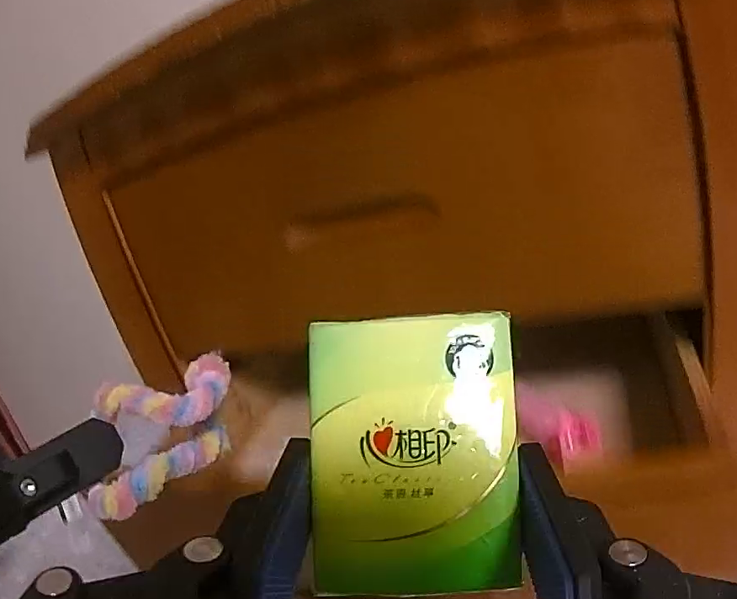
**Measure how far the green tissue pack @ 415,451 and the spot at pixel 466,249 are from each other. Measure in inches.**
8.2 inches.

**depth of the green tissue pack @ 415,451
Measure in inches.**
4.0 inches.

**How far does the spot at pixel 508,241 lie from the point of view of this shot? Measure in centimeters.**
28.4 centimeters.

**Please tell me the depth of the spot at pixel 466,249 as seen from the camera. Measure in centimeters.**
29.6 centimeters.

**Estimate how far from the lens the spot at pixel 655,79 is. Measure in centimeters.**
21.0 centimeters.

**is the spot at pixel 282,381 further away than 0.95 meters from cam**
No.

